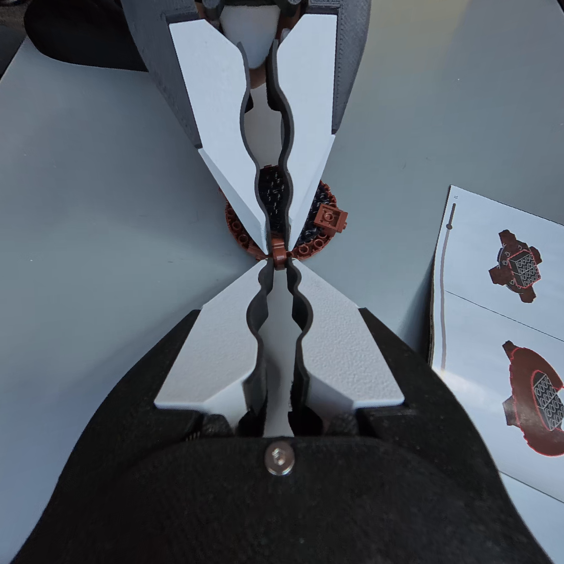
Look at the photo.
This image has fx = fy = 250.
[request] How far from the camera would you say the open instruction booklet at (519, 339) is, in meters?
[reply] roughly 0.157 m
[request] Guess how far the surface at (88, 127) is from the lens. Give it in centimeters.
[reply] roughly 20.7 cm
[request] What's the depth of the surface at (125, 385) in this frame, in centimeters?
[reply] roughly 6.9 cm
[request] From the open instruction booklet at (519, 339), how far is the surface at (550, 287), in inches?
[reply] roughly 2.3 in
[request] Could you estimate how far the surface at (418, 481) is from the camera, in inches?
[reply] roughly 1.8 in
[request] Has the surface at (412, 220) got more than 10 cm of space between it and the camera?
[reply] yes
